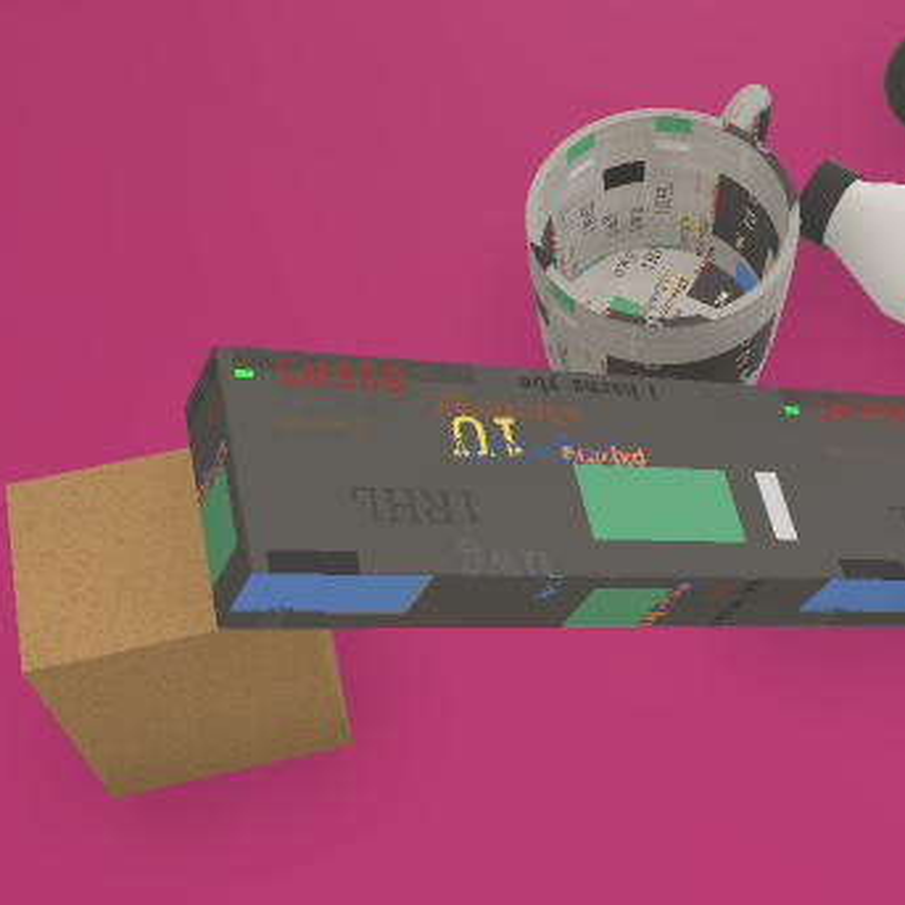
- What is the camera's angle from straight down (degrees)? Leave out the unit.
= 30
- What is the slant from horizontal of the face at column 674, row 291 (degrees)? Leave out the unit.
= 0
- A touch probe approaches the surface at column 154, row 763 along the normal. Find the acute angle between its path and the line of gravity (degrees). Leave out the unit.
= 90
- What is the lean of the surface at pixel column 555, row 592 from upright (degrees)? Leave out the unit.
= 0
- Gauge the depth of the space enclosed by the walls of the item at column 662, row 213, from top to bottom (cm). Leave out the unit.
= 6.8
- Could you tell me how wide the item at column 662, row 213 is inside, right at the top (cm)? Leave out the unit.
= 8.2
